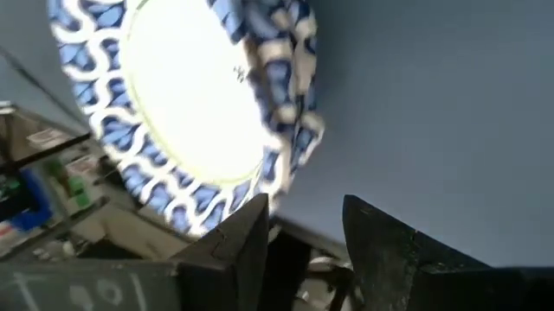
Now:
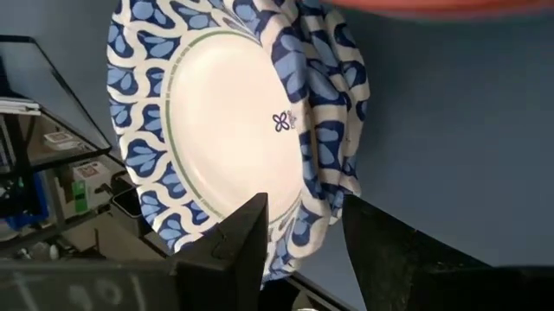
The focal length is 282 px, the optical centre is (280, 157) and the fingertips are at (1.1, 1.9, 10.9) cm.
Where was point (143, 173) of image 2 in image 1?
[122, 148]
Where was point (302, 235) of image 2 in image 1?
[269, 173]
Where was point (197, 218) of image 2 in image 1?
[182, 183]
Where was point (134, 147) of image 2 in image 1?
[107, 124]
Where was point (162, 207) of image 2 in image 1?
[146, 178]
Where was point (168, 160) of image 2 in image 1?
[144, 131]
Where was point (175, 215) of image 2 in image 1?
[160, 184]
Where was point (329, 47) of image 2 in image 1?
out of view
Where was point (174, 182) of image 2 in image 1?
[154, 152]
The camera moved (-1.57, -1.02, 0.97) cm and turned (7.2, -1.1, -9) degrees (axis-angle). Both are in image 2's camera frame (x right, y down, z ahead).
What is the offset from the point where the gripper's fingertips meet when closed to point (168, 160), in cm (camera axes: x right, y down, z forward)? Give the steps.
In image 1: (144, 131)
Lens distortion: small
Without the rotation = (144, 131) rotated by (-7.2, 1.1, 9) degrees = (155, 146)
Disparity in y = 146 − 160 = -14 px
Pixels from centre = 146 − 157 = -11 px
Depth = (focal length × move down − pixels from centre × move ahead) ÷ disparity = (282 × (-1.02) − (-11) × 0.97) ÷ (-14) = (-287.64 − (-10.67)) ÷ (-14) = -276.97 ÷ (-14) = 19.8 cm
Right of the camera = (x − centre x) × depth ÷ focal length = (168 − 280) × 19.8 ÷ 282 = -7.9 cm
Down from the camera = (y − centre y) × depth ÷ focal length = (160 − 157) × 19.8 ÷ 282 = 0.2 cm
Offset = (right, down, depth) − fingertips = (-7.9, 0.2, 19.8) − (1.1, 1.9, 10.9) = (-9.0, -1.7, 8.9) cm
Between the fingers? no
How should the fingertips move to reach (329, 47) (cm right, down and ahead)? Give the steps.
In image 1: out of view, so can't triangulate
Depth ≈ 10.7 cm
Right of the camera = (x − centre x) × depth ÷ focal length = (329 − 280) × 10.7 ÷ 282 = 1.9 cm
Down from the camera = (y − centre y) × depth ÷ focal length = (47 − 157) × 10.7 ÷ 282 = -4.2 cm
Offset = (right, down, depth) − fingertips = (1.9, -4.2, 10.7) − (1.1, 1.9, 10.9) = (0.8, -6.1, -0.2) cm
Between the fingers? no
